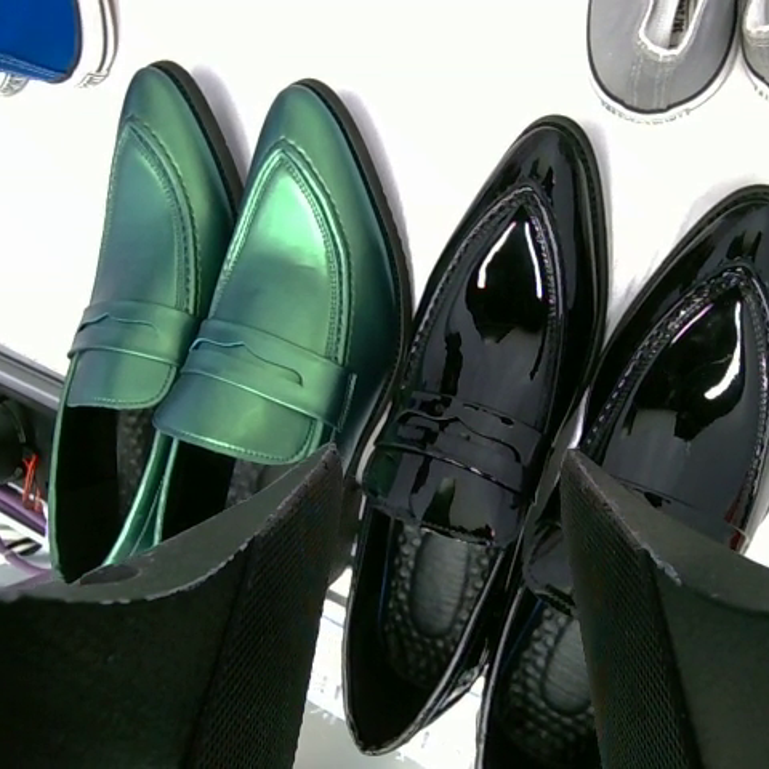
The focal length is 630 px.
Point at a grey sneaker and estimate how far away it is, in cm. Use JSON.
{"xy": [659, 55], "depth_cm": 22.4}
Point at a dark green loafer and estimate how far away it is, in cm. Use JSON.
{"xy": [175, 185], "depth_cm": 34.1}
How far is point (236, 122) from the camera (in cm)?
37.4
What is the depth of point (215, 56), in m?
0.372
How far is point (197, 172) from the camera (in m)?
0.346
